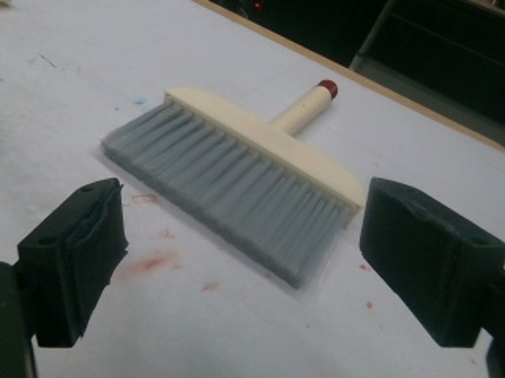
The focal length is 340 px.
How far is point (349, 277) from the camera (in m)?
0.198
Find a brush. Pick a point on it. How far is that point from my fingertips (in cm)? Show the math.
Where the fingertips would meet: pixel (242, 215), depth ≈ 11.2 cm
Brush: pixel (253, 167), depth ≈ 22.4 cm
Forward = object depth - fingertip depth = 22.4 - 11.2 = 11.2 cm
Right of the fingertips ≈ 1.6 cm
Down from the fingertips ≈ -2.3 cm
Total distance = sqrt(forward^2 + right^2 + down^2) = sqrt(11.2^2 + 1.6^2 + (-2.3)^2) = 11.5 cm
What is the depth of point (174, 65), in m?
0.334
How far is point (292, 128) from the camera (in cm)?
27.2
